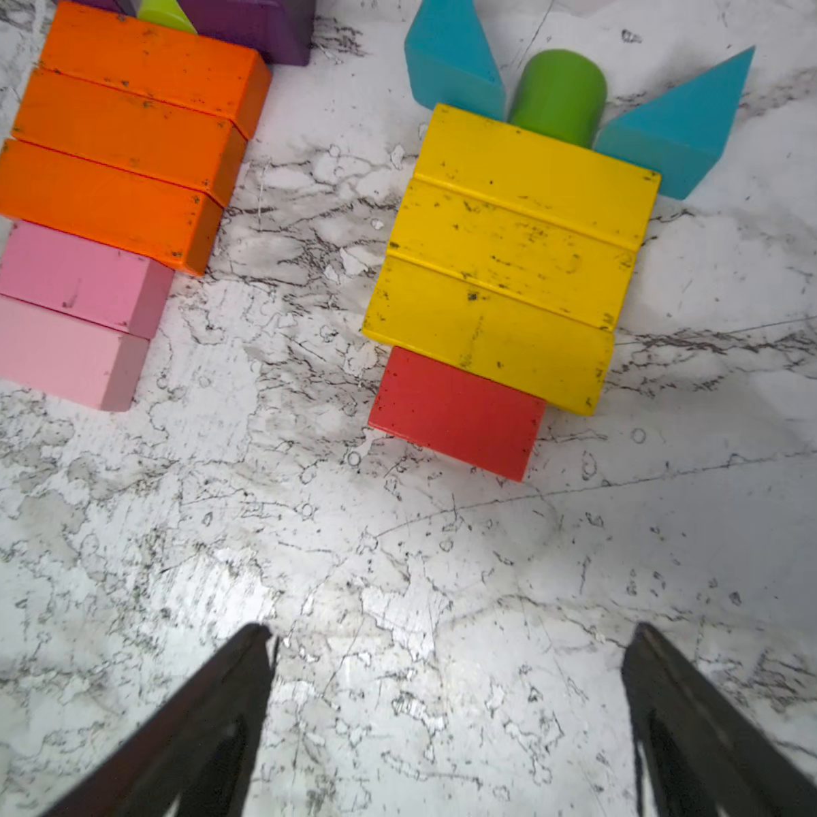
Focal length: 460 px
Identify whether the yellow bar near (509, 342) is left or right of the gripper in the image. Right.
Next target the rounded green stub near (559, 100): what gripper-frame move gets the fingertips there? Right: 1.6 inches, then up: 4.1 inches, then forward: 5.7 inches.
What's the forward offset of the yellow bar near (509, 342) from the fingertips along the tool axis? 3.9 inches.
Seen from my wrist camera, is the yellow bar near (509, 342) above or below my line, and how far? Up: 1.1 inches.
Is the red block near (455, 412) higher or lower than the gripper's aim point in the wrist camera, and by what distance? Up: 0.3 inches.
